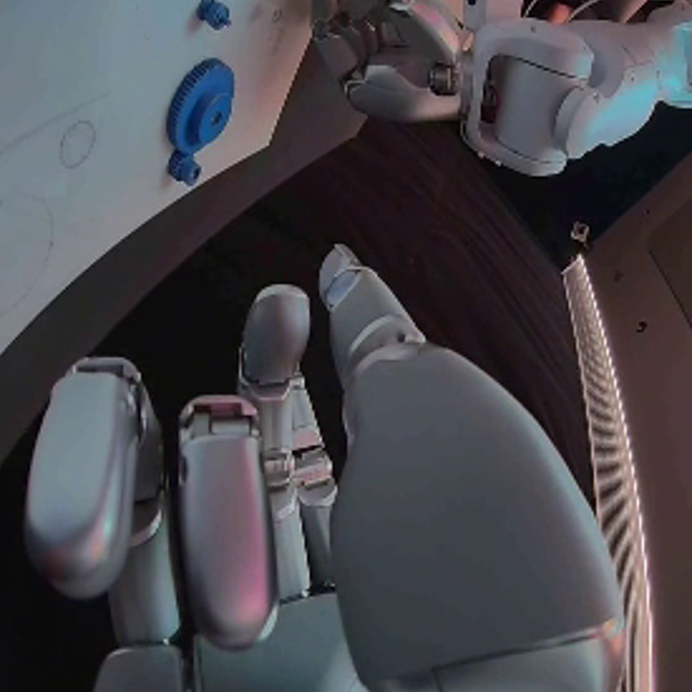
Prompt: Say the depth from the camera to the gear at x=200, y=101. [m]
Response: 0.201 m.

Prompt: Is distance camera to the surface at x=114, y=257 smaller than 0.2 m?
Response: Nope.

